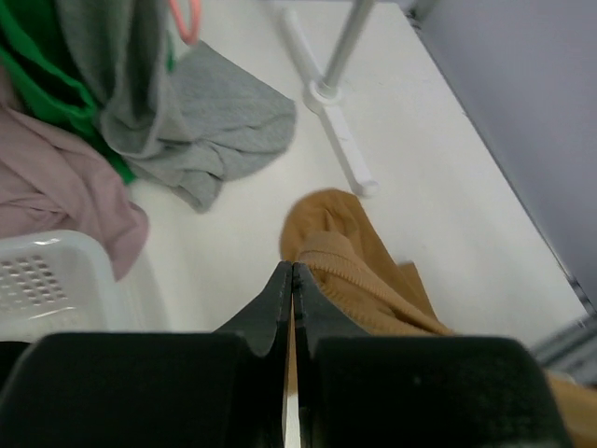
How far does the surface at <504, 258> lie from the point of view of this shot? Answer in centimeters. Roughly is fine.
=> 57 cm.
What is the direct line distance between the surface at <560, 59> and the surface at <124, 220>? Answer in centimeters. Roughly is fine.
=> 71 cm.
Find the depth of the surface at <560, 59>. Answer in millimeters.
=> 599 mm.
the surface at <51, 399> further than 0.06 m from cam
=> No.
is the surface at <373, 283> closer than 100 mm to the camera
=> No.
